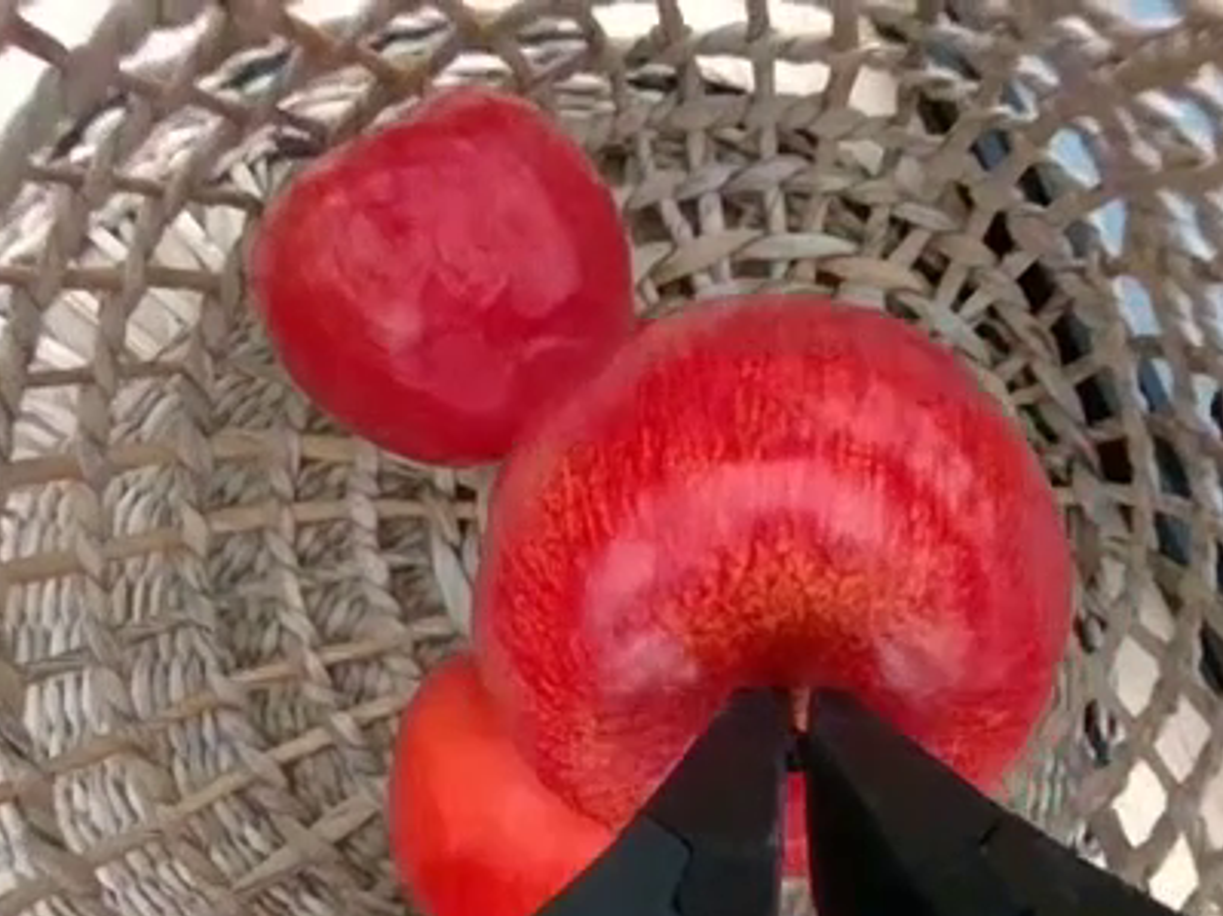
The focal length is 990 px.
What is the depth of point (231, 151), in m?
0.225
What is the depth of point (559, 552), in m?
0.116
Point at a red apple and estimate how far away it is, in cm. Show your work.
Pixel: (442, 246)
Endpoints: (308, 394), (584, 155)
Apparent span = √((584 - 308)² + (394 - 155)²) = 365 px
Real span ≈ 7.6 cm
Depth = focal length · real span / apparent span = 990 · 7.6 / 365 = 20.6 cm
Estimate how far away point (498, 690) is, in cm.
12.6
